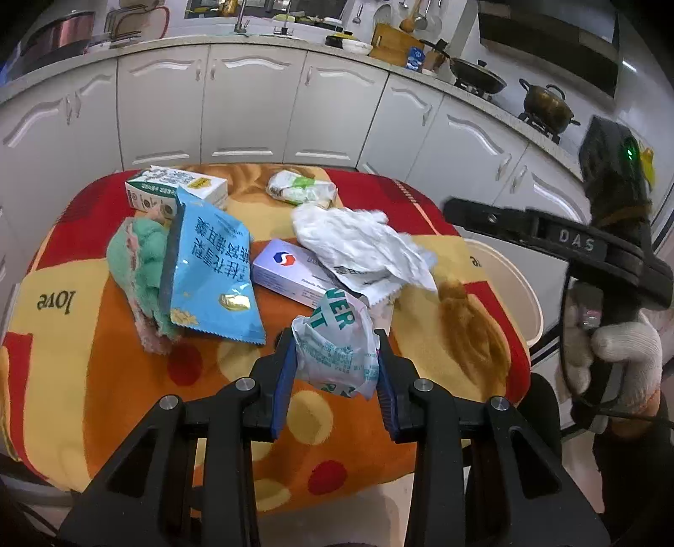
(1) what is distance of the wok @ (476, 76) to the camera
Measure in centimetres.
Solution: 82.1 centimetres
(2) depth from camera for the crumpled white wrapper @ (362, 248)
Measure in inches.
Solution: 7.9 inches
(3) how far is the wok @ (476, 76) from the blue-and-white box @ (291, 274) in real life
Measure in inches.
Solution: 53.1 inches
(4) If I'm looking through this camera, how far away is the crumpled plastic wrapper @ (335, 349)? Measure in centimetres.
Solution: 10.1 centimetres
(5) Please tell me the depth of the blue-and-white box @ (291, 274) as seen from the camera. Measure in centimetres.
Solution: 20.1 centimetres
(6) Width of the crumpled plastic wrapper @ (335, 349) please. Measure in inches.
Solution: 1.4 inches
